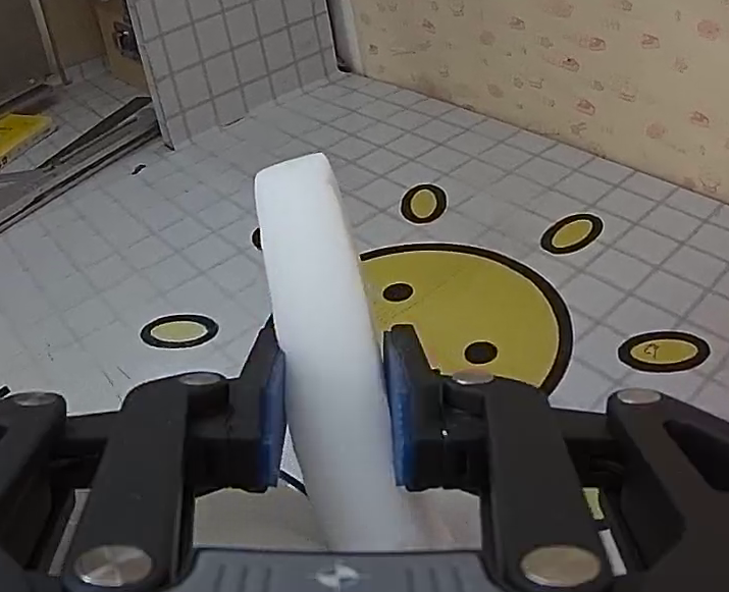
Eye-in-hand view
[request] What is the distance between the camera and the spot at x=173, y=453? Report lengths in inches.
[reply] 3.1 in.
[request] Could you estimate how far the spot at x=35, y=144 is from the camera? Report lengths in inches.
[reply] 18.9 in.
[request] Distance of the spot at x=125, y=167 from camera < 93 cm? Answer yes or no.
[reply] Yes.
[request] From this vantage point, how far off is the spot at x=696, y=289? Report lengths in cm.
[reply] 28.8 cm.
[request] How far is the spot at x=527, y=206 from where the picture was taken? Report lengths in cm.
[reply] 35.1 cm.
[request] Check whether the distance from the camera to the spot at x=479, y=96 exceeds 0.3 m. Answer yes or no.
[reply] Yes.
